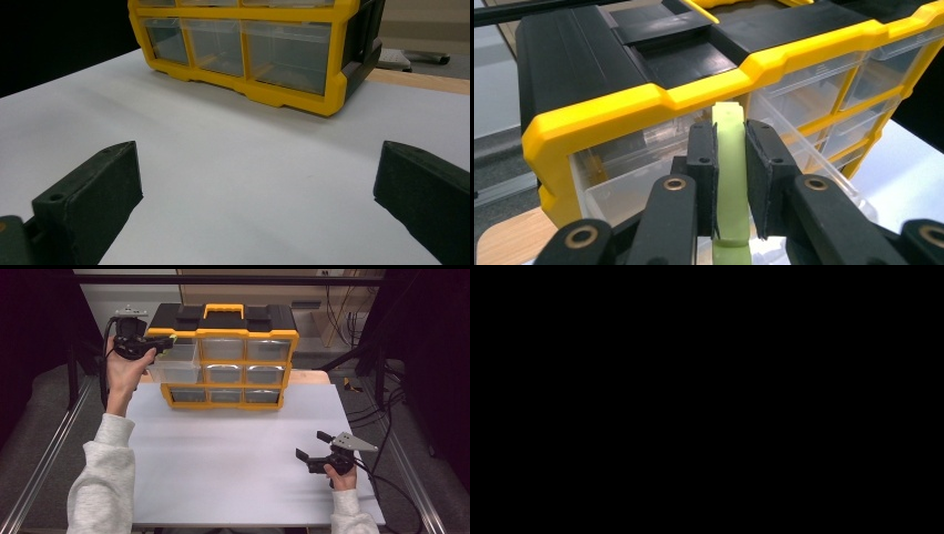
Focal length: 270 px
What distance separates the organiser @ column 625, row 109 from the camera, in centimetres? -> 13.3 centimetres
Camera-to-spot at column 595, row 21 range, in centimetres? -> 20.2 centimetres
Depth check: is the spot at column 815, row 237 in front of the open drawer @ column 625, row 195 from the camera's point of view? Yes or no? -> yes
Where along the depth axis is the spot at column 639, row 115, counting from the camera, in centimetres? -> 13.8 centimetres
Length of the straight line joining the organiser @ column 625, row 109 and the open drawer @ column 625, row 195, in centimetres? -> 4.4 centimetres
